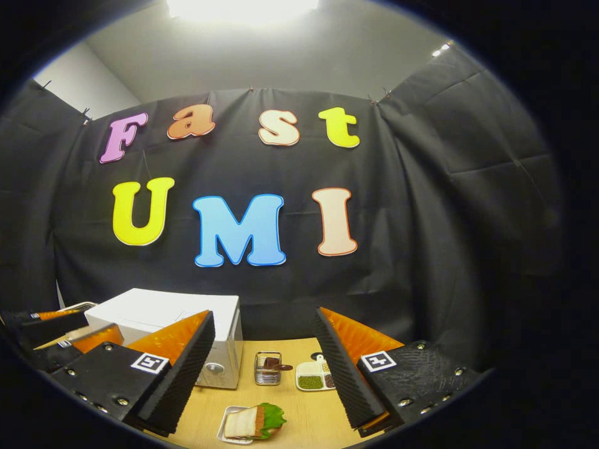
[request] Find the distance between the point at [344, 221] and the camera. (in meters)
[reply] 0.818 m.
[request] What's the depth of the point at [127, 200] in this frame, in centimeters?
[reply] 59.7 cm.
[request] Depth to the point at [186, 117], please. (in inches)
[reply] 27.5 in.
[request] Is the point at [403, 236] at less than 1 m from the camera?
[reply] Yes.
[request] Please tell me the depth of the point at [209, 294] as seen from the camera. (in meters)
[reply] 0.662 m.
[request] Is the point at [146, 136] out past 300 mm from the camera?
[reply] Yes.
